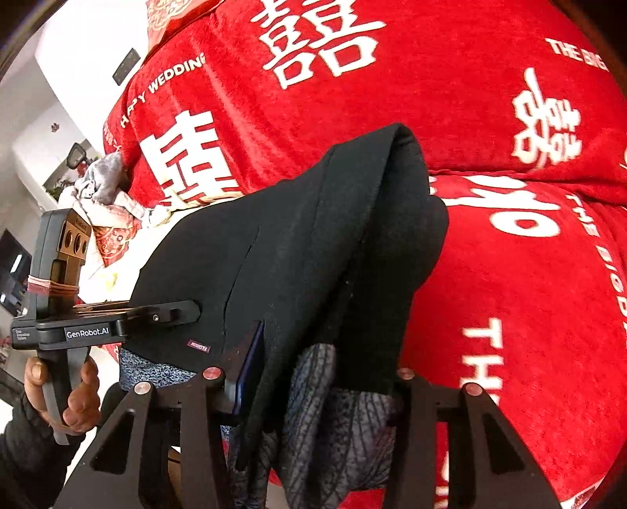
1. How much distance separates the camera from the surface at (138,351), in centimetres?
The surface at (138,351) sits about 16.1 centimetres away.
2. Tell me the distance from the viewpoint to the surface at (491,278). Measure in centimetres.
Roughly 21.4 centimetres.
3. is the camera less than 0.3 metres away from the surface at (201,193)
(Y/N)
N
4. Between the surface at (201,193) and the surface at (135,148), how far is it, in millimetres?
Approximately 336 millimetres.
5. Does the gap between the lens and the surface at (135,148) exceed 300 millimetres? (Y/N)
Y
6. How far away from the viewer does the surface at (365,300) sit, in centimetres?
Close to 8.9 centimetres.
